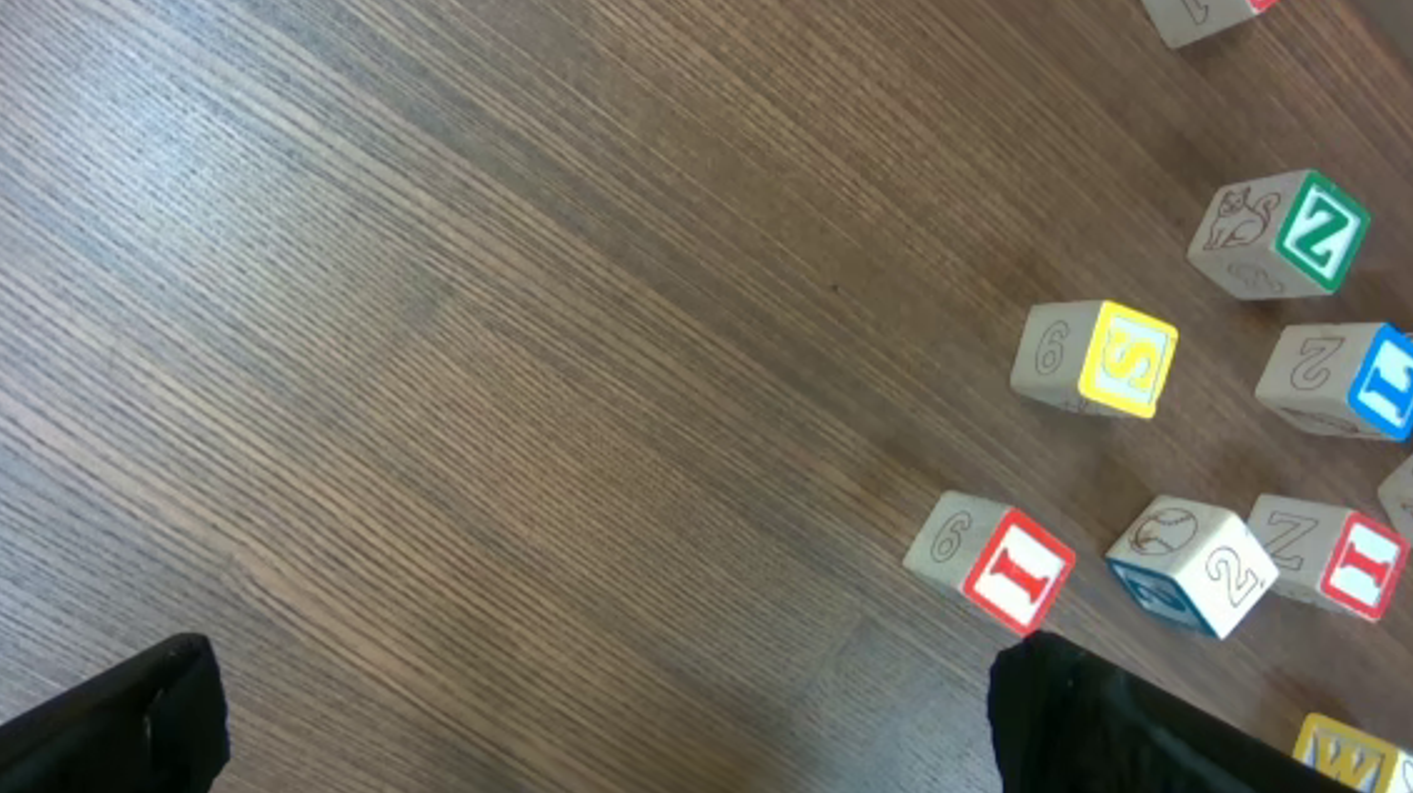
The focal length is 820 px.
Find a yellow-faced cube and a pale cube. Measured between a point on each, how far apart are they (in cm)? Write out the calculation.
Yellow-faced cube: at (1096, 353), depth ≈ 24.0 cm
Pale cube: at (1196, 571), depth ≈ 25.3 cm
Offset across the image ≈ 7.8 cm
Depth offset = 25.3 − 24.0 = 1.3 cm
Total distance = √(offset across the image² + depth offset²) = √(7.8² + 1.3²) = 7.9 cm
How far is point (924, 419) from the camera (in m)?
0.26
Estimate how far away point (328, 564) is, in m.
0.22
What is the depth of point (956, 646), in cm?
26.8
